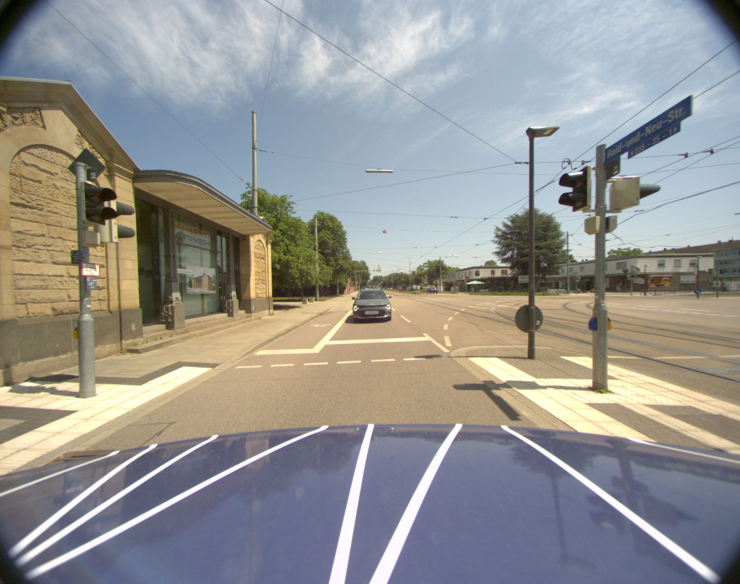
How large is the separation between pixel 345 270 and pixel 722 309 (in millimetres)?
38956

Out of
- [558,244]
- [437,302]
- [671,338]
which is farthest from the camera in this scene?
[558,244]

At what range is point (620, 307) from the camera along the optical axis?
17.0 m

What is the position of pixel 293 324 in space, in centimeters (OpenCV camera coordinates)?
(-371, 141, 1230)

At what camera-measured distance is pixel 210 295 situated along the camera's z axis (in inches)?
407

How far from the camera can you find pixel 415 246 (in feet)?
85.0

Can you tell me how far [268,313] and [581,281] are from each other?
75.4m

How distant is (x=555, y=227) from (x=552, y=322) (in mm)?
57905

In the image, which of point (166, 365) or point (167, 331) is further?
point (167, 331)

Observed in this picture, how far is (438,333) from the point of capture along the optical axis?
8.69m

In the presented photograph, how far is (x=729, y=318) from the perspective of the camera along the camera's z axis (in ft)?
38.0

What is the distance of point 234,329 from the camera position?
1036 cm

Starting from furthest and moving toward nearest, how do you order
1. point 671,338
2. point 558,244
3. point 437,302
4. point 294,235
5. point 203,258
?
point 558,244 > point 437,302 > point 294,235 > point 203,258 > point 671,338

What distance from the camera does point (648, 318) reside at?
37.7ft

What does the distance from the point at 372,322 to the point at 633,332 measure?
9165 millimetres

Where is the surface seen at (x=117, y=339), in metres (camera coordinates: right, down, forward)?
(-5.76, 1.01, 5.89)

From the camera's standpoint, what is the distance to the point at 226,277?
12.5 meters

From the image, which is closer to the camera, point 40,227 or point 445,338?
point 40,227

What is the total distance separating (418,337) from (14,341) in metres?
8.19

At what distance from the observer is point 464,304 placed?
20.7m

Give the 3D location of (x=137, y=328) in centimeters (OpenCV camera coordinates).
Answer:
(-572, 83, 635)

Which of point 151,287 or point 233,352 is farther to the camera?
point 151,287

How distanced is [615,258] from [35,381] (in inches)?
2909
